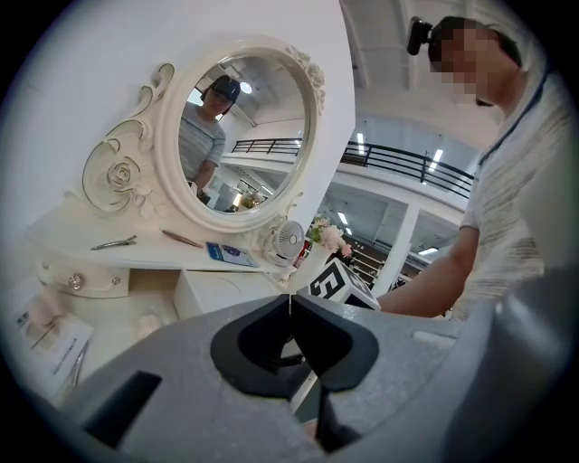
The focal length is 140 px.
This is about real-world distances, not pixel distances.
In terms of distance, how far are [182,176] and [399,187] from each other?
309.2 centimetres

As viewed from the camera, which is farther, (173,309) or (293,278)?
(293,278)

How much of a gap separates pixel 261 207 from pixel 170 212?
30.6 cm

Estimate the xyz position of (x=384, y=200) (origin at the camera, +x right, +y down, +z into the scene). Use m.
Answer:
(1.934, -0.568, 2.473)

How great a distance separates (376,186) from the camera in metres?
2.417

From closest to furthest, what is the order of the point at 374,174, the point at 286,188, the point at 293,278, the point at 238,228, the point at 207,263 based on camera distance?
the point at 207,263 → the point at 238,228 → the point at 293,278 → the point at 286,188 → the point at 374,174

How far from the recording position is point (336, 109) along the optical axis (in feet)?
1.907

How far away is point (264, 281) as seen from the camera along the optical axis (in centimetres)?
36.8

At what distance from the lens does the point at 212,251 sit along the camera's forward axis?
0.322 meters

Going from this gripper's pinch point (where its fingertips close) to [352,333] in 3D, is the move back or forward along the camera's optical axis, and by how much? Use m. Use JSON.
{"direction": "back", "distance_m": 0.056}

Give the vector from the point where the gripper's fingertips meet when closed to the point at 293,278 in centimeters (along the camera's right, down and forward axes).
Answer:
(0.5, 12.8, 35.9)

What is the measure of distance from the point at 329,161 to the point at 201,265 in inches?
32.44

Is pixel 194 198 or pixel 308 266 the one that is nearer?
pixel 194 198

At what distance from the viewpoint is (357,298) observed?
0.129 meters

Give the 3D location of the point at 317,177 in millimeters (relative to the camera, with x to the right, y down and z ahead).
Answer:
(145, -268, 700)

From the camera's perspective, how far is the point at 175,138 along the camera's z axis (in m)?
0.198

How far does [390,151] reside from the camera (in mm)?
2635

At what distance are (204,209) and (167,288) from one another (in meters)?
0.206

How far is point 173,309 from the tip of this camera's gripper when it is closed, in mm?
263

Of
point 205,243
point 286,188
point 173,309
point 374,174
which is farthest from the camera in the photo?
point 374,174

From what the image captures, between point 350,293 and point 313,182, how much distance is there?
2.084ft

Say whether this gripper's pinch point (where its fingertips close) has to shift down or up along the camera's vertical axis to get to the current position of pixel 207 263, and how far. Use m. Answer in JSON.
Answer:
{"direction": "down", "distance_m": 0.026}

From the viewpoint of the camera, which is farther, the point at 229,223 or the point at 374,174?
the point at 374,174

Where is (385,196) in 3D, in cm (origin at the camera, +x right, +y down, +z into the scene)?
(185.2, -60.4, 230.5)

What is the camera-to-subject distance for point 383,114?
2.853m

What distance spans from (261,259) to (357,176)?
294.6cm

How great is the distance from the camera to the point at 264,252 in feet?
1.687
